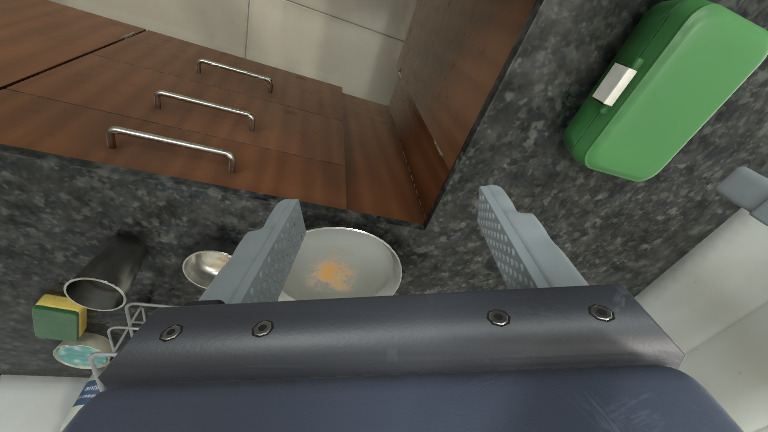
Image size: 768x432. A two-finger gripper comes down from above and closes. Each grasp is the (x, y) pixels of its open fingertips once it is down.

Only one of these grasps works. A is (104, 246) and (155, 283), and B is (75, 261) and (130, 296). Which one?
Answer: B

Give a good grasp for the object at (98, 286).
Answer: [[71, 265], [139, 290]]

